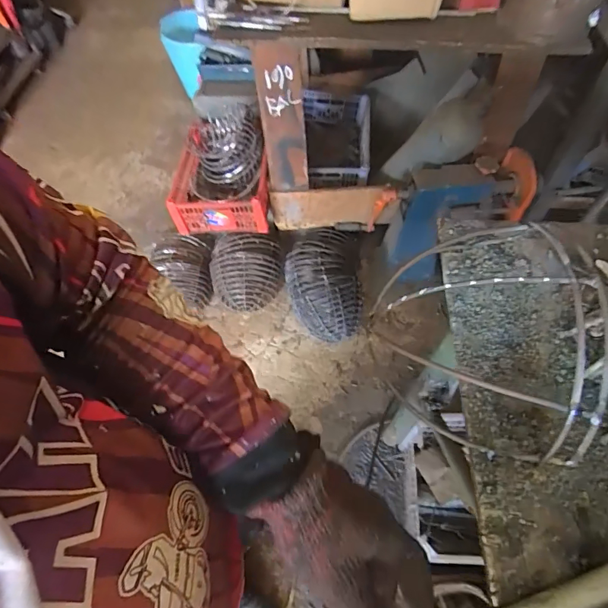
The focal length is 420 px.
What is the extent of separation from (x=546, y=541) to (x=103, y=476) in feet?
1.134

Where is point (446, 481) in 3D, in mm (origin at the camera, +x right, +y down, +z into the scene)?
(350, 433, 1032)

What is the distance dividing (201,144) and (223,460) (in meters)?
1.441

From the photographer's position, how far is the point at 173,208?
4.499 ft

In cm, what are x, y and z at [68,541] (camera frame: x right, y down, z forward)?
(-12.0, 12.0, 22.7)

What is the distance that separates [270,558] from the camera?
1098mm

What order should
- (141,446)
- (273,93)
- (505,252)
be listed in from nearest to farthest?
(141,446) → (505,252) → (273,93)

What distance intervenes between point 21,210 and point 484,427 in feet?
1.303

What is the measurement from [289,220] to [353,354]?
53.3 centimetres

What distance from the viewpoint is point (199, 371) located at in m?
0.311

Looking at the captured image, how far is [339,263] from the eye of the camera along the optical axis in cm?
138.6

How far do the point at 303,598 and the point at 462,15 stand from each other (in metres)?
1.536

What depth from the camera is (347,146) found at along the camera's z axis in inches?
66.15

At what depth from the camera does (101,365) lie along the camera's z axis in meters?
0.322

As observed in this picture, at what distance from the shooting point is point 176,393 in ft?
1.014

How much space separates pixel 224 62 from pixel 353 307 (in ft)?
3.408

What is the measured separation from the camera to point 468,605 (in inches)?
36.10

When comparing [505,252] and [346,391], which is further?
[346,391]

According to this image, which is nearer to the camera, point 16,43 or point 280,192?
point 280,192

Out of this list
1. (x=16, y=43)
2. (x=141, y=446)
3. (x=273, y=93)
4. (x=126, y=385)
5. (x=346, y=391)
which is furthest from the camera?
(x=16, y=43)

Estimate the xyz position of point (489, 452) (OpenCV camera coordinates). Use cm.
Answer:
(16.7, 13.2, 37.4)

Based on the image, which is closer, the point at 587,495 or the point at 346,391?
the point at 587,495

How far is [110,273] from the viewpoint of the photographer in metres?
0.306
